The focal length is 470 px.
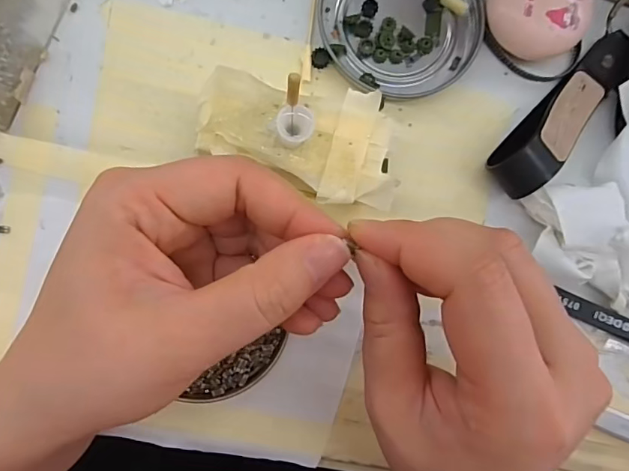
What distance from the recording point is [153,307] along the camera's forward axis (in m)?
0.13

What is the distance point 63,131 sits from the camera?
0.711 feet

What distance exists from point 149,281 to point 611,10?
256mm

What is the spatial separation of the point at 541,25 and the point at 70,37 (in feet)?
0.72

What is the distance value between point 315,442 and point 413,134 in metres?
0.16

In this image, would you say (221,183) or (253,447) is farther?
(253,447)

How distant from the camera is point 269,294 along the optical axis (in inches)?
5.27

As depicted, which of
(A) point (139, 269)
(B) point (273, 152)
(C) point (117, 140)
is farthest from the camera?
(C) point (117, 140)

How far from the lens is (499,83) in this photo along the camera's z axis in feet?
0.80

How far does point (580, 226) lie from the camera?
0.22 meters

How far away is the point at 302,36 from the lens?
0.764 feet

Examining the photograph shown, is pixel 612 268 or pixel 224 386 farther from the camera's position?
pixel 612 268

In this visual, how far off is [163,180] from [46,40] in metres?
0.13

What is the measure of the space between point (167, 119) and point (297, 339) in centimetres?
12.3

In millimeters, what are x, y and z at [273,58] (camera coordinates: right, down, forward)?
(-21, -86, 231)

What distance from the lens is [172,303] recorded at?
0.13m

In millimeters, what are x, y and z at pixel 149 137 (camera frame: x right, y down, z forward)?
(-79, -46, 220)

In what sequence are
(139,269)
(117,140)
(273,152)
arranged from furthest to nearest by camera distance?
(117,140) → (273,152) → (139,269)

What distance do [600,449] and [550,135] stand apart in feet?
0.49

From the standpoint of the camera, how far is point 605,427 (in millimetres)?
223

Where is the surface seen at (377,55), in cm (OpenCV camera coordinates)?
(3.0, -8.8, 23.5)

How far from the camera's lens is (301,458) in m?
0.22

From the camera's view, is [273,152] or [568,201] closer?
[273,152]
